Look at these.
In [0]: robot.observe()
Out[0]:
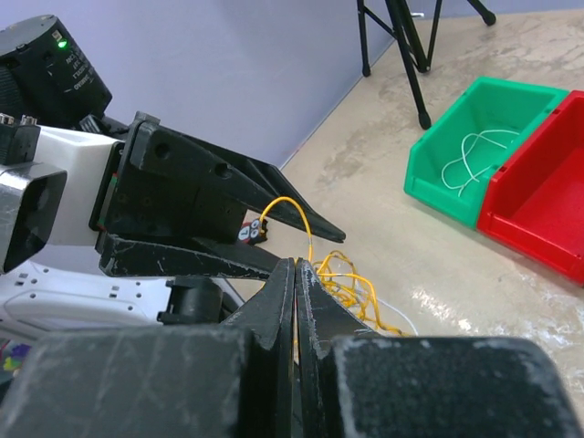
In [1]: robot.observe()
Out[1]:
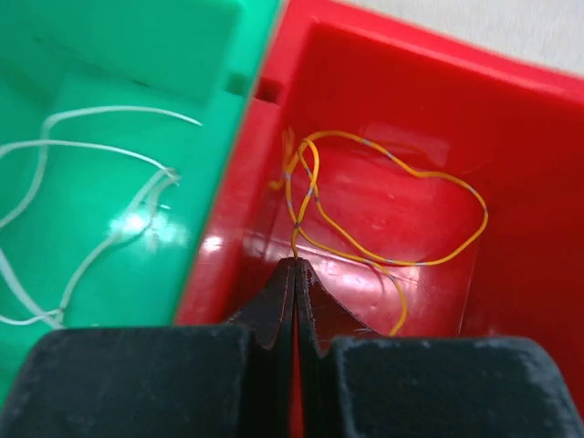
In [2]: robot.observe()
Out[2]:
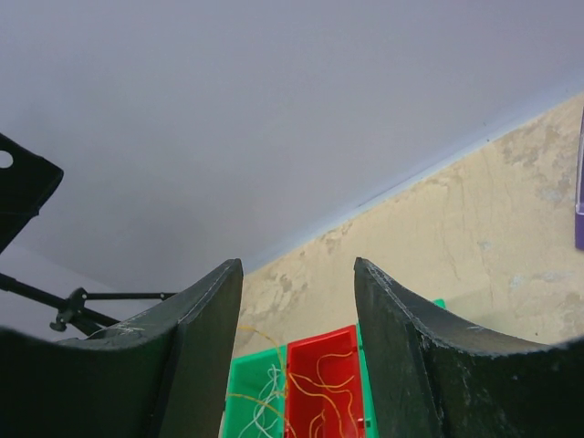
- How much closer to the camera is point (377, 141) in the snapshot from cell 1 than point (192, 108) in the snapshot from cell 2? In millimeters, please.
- 427 millimetres
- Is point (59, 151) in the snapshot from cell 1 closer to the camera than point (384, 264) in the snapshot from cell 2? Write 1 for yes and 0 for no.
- 1
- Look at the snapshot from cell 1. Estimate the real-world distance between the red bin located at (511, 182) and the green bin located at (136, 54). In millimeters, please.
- 165 millimetres
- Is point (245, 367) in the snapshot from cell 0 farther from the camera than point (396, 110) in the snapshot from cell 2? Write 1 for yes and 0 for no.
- 0
